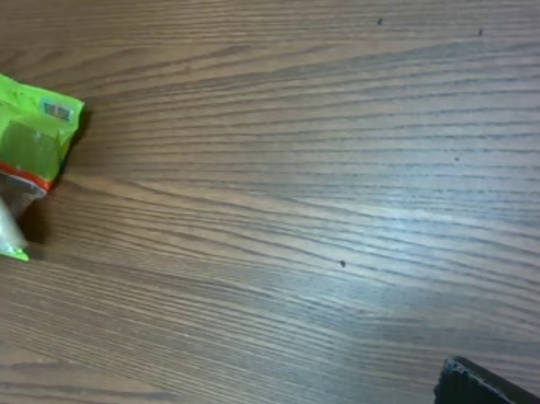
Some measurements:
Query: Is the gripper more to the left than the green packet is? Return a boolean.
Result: False
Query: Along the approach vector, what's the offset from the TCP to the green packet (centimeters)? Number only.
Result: 36.9
